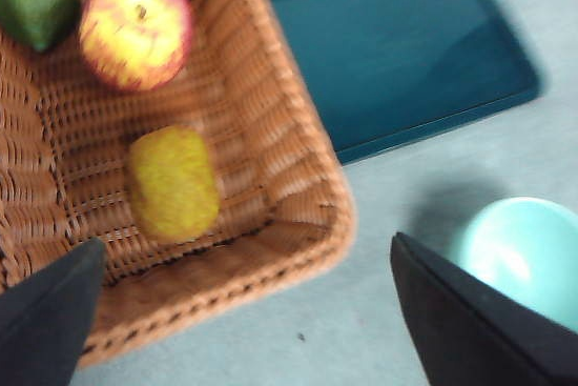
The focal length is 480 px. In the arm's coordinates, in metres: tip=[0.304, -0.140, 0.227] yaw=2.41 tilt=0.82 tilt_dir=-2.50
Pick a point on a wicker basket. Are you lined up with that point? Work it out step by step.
Wicker basket: pixel (310, 155)
Going straight down, the gripper lands at: (197, 304)
Offset right in the picture ≈ 0.068 m
Offset up in the picture ≈ 0.089 m
Picture right, in the arm's axes = (cos(yaw), sin(yaw)) = (cos(2.41), sin(2.41)) = (-0.744, 0.668)
Picture up, in the arm's axes = (-sin(yaw), cos(yaw)) = (-0.668, -0.744)
Move = offset right × picture right + offset up × picture up = 0.068 × (-0.744, 0.668) + 0.089 × (-0.668, -0.744) = (-0.110, -0.021) m
Target = tip + move = (0.304, -0.140) + (-0.110, -0.021) = (0.194, -0.161) m
Distance to move = √((-0.110)² + (-0.021)²) = 0.112 m
Lined up (within 0.02 m)? 0.112 ≥ 0.02, so no
